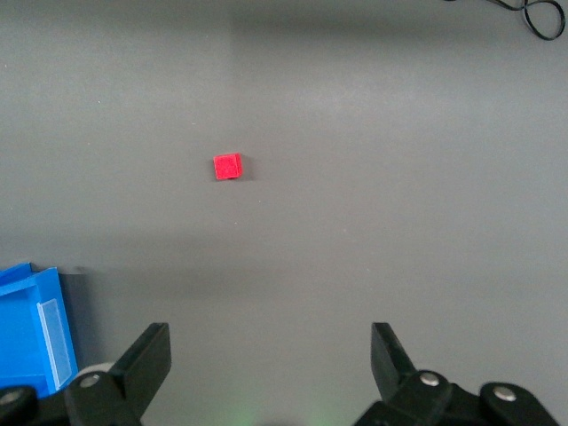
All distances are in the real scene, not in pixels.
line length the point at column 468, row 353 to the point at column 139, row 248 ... 64.3cm
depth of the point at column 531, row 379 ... 66.7cm
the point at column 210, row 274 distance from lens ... 61.4cm
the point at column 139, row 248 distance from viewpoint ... 60.1cm
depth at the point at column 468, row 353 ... 65.4cm
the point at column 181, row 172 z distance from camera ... 57.5cm
